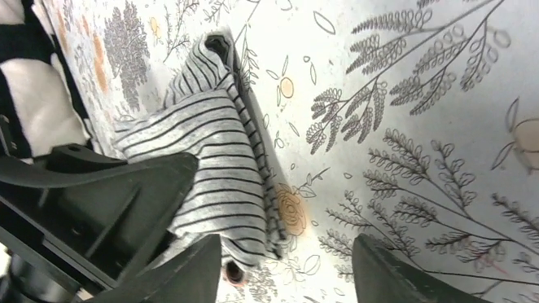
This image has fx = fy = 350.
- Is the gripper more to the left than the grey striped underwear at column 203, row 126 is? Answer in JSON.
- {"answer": false}
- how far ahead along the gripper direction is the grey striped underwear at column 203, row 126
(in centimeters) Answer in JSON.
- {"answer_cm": 6.1}
